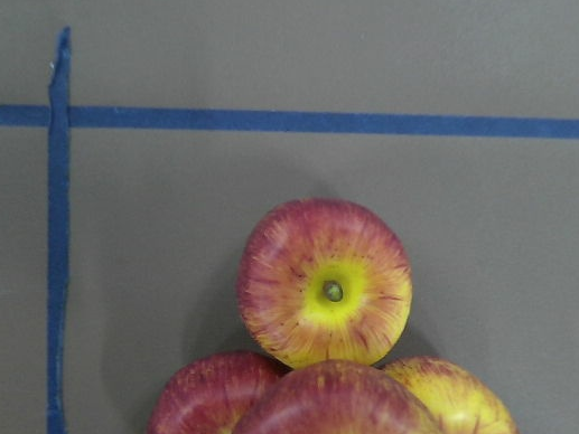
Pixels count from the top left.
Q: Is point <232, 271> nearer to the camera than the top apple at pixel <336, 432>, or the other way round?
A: The top apple at pixel <336, 432>
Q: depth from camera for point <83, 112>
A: Approximately 23.8 centimeters
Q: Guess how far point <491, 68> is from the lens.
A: Approximately 24.3 centimeters
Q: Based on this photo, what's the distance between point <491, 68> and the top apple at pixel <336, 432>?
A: Approximately 18.4 centimeters
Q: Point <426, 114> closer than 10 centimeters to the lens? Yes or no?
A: No
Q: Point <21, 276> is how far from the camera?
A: Approximately 23.7 centimeters
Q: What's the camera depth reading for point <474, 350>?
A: Approximately 23.9 centimeters
